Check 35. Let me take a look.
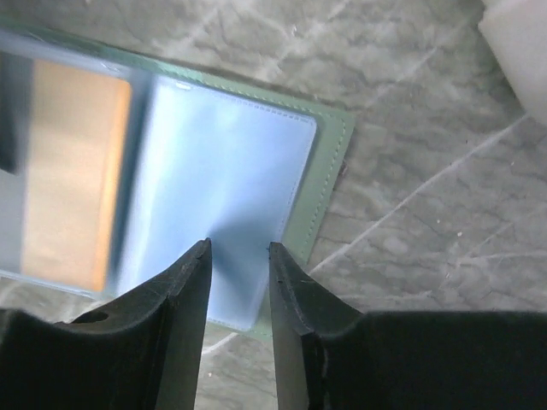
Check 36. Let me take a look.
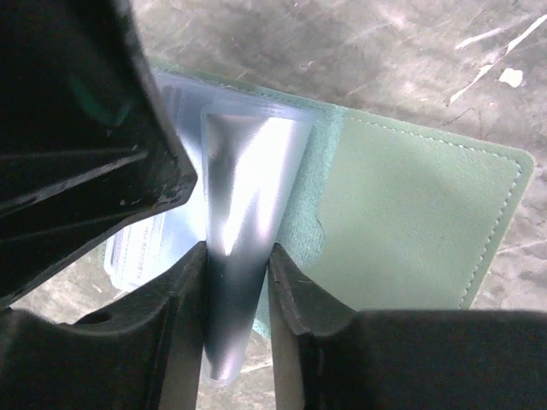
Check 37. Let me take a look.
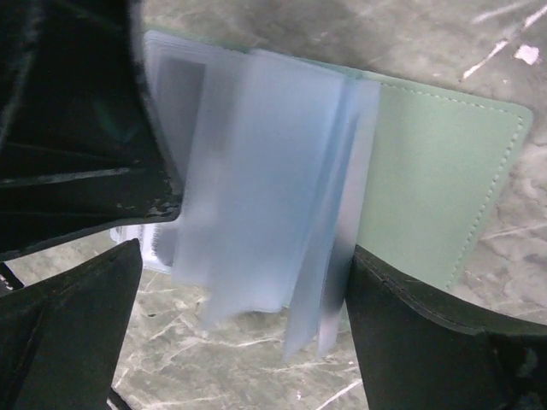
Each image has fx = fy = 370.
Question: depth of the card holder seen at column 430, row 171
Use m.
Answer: I'd say 0.153 m.

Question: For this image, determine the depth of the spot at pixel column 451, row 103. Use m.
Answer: I'd say 0.146 m.

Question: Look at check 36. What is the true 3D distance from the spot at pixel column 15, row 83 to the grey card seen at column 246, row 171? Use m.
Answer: Around 0.072 m.

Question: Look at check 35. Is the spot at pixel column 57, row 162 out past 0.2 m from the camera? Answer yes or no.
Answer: No

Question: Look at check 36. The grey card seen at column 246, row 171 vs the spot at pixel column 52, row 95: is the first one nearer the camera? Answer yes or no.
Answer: No

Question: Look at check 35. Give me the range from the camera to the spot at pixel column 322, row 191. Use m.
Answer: The camera is 0.151 m from the spot at pixel column 322, row 191.

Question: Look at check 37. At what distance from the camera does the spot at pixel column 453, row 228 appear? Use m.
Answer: It's about 0.156 m away.

